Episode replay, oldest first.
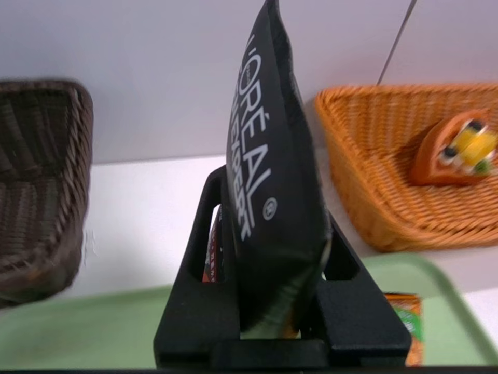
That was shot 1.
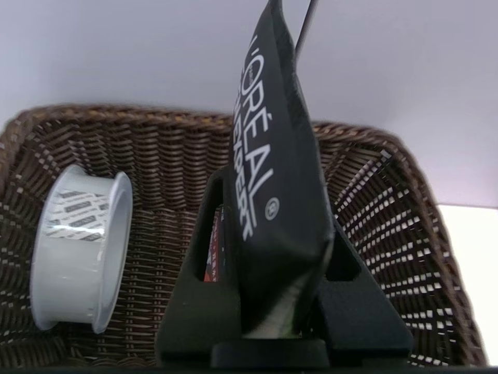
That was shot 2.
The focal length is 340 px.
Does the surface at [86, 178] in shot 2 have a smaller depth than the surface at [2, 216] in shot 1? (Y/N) Y
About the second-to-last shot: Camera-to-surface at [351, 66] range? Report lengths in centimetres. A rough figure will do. 36 cm
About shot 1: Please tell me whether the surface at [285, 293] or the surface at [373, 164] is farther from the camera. the surface at [373, 164]
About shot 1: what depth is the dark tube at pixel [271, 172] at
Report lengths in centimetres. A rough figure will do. 7 cm
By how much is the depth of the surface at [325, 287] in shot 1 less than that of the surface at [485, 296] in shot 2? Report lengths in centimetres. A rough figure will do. 25 cm
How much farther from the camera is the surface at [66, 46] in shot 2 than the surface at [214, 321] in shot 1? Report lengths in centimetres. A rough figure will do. 13 cm
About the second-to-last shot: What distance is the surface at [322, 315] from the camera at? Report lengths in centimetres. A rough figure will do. 7 cm
